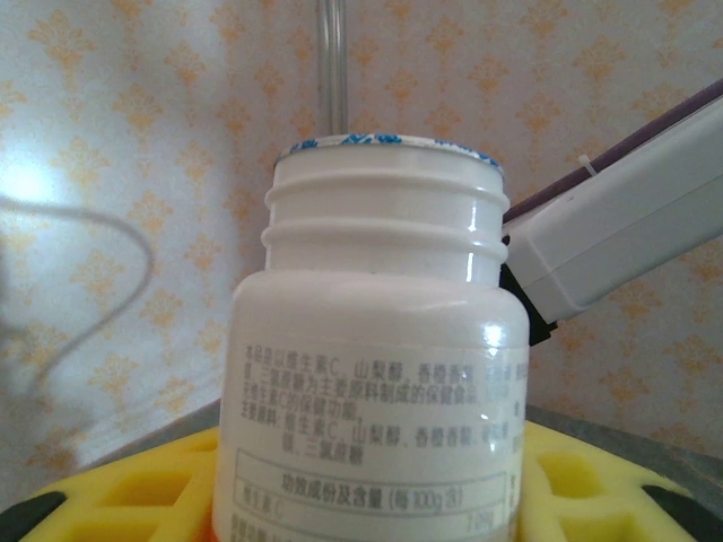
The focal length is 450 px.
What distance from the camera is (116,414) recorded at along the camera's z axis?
54.3cm

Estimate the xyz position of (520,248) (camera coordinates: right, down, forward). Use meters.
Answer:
(0.084, -0.012, 0.226)

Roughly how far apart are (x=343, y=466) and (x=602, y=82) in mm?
655

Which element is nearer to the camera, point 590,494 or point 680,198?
point 590,494

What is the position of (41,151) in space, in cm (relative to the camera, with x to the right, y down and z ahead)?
(-31.8, -12.1, 44.4)

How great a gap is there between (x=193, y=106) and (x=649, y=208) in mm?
540

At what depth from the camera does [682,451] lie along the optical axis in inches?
20.70

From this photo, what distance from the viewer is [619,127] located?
0.558 meters

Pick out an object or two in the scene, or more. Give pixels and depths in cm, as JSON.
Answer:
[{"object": "white bottle", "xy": [379, 339], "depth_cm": 5.3}, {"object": "flat seal", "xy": [385, 141], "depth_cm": 5.9}]

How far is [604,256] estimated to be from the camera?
218 millimetres

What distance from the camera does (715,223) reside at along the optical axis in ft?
0.665

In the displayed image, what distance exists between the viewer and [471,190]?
0.062 metres

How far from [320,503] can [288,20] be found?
775 mm

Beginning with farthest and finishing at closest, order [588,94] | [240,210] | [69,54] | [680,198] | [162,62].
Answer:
[240,210], [588,94], [162,62], [69,54], [680,198]

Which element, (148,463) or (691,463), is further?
(691,463)

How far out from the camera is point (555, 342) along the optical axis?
652mm

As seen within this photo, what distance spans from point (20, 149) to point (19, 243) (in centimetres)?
9.2

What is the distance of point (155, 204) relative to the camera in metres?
0.552
